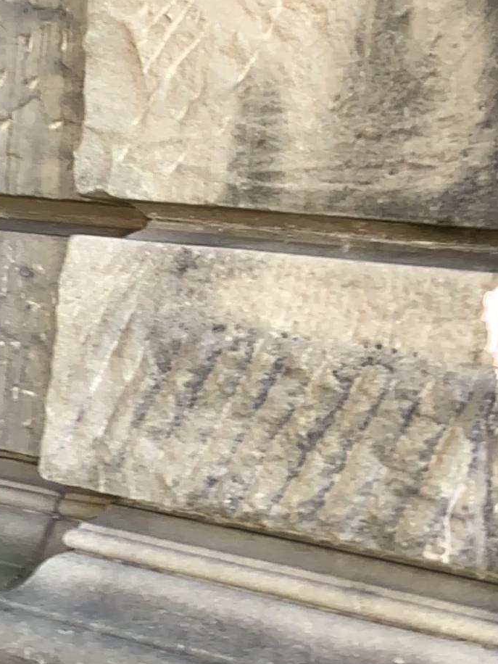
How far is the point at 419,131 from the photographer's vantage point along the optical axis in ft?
5.80

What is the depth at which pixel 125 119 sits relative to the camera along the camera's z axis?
1987 millimetres

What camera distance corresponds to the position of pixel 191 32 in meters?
1.93

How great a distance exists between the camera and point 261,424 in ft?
6.13

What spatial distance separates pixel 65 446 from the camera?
2.00 metres

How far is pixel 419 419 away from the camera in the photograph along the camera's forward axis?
5.80ft

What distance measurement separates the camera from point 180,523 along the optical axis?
205 centimetres

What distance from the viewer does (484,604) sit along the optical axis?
1.81m

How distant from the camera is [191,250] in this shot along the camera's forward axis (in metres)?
1.98

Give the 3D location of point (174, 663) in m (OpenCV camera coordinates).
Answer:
(-0.12, 0.53, 1.86)

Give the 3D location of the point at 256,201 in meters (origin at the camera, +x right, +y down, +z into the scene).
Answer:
(0.01, -0.21, 1.90)

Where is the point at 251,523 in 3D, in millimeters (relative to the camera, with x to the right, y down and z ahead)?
(3, 316, 1928)
